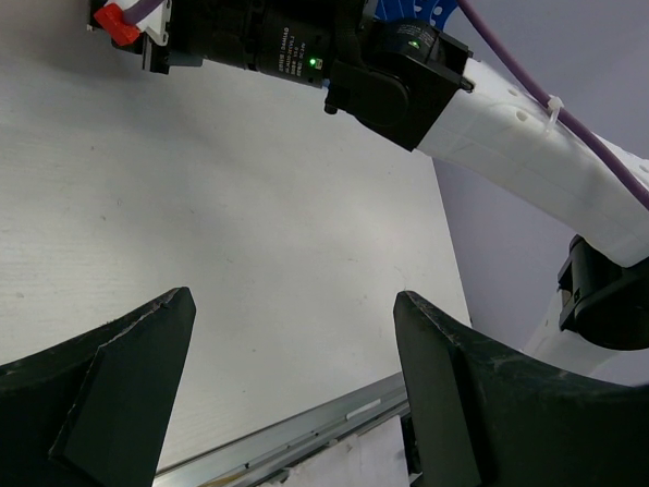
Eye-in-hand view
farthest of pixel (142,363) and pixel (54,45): Pixel (54,45).
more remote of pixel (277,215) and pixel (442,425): Pixel (277,215).
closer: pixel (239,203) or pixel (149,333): Pixel (149,333).
